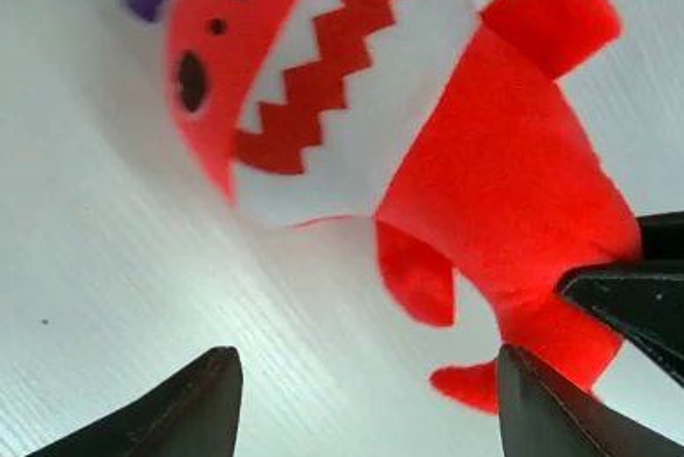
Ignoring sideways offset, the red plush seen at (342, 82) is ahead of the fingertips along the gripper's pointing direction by 0.092 m.
